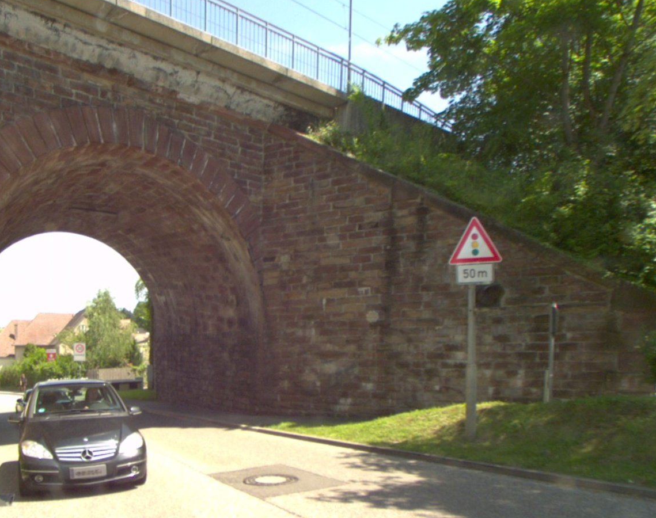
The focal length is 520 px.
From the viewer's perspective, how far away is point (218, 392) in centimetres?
1703

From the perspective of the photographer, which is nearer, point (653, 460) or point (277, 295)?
point (653, 460)

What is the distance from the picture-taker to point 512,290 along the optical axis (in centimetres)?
1330

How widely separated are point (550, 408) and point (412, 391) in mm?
3512

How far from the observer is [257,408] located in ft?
48.8

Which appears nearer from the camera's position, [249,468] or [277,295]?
[249,468]

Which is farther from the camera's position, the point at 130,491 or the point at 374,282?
the point at 374,282

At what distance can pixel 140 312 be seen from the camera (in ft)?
93.6

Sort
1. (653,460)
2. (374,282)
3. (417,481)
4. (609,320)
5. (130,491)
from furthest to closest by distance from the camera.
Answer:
(374,282) > (609,320) > (417,481) > (653,460) > (130,491)

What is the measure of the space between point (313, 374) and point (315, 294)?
214 cm

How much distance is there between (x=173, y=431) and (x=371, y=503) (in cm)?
882

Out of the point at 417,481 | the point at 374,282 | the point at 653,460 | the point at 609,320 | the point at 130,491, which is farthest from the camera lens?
the point at 374,282

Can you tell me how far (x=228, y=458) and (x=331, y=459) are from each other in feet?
6.51

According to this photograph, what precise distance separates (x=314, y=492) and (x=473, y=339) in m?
7.34

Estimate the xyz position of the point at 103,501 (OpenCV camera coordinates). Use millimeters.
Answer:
(-3013, 3209, 6227)

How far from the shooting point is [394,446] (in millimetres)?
10074

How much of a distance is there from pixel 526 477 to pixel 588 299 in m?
6.38

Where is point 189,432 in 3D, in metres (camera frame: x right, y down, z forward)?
(-3.66, 4.50, 13.19)

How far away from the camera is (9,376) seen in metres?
48.7

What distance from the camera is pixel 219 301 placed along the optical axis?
17.3m

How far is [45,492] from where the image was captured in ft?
18.3

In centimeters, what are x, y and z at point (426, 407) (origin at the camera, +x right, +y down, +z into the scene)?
(235, 360, 1339)

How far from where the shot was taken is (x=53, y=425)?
6.43 meters
